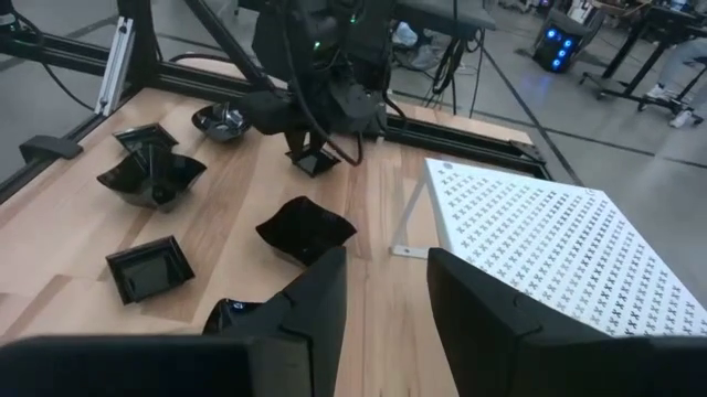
The Euclidean distance from the gripper fingertips to the square black mini plate near (150, 269) is 33 cm.
With respect to the gripper tips, the lateral displacement of the black dish near (305, 229) is 7 cm left.
The approach depth from the fingertips to the black dish near (305, 229) is about 28 cm.
